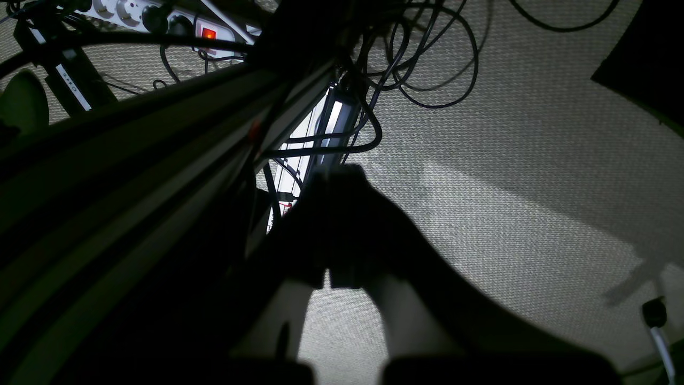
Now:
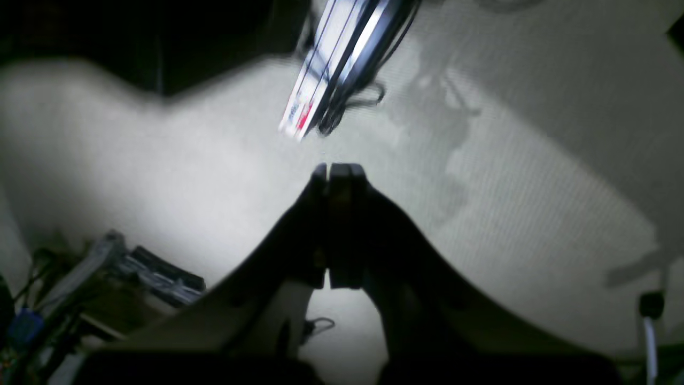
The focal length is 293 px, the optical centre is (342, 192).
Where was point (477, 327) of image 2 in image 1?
on the gripper
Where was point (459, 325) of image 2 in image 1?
on the gripper
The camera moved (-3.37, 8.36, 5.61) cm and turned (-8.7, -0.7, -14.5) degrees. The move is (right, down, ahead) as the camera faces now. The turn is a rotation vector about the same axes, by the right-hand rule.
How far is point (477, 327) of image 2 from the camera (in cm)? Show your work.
Match in image 1: it moves with the camera, so can't triangulate
Depth: about 5.2 cm
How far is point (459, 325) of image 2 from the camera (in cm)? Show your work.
Match in image 1: it moves with the camera, so can't triangulate
Depth: about 5.2 cm
